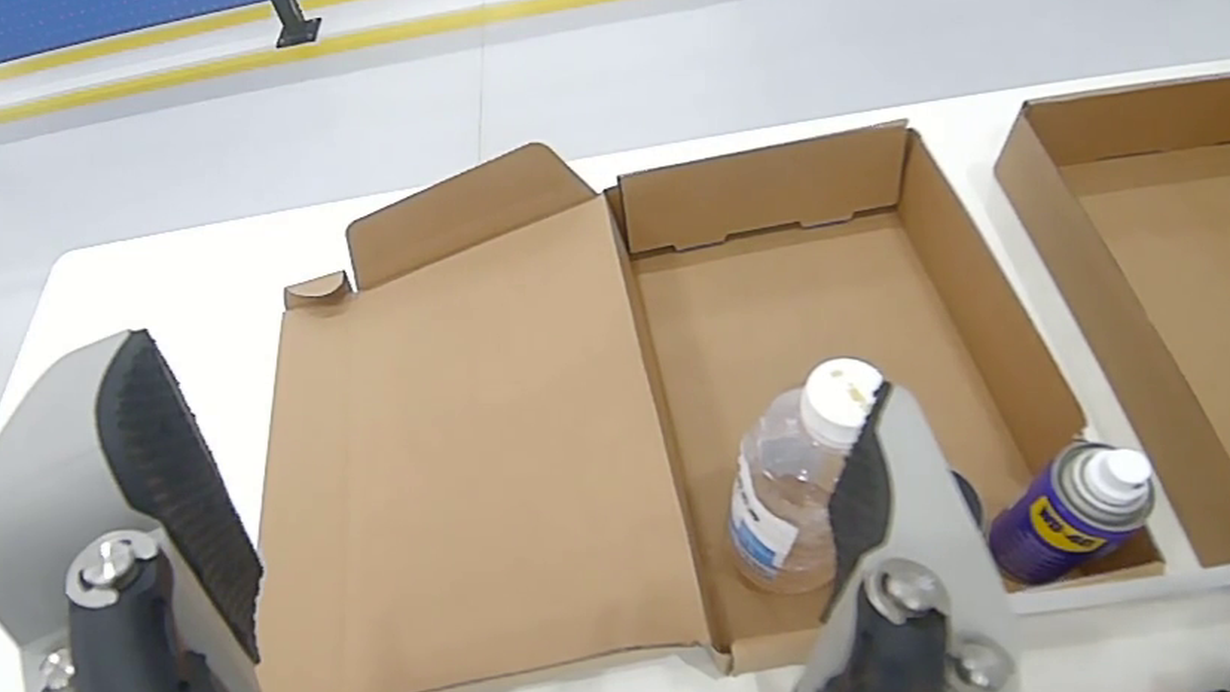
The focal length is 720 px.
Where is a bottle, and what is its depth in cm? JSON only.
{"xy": [783, 493], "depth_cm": 30.9}
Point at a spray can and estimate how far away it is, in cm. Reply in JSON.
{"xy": [1074, 508], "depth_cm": 31.2}
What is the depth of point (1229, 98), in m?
0.478
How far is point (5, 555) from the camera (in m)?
0.085
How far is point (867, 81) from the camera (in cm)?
179.7
